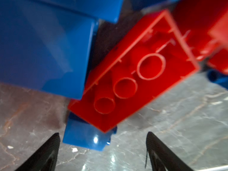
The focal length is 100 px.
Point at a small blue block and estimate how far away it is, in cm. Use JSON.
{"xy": [84, 137], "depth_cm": 8.5}
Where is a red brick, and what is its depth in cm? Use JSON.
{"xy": [139, 73], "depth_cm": 4.9}
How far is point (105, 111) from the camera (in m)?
0.063
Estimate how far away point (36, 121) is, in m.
0.101
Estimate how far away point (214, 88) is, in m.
0.080
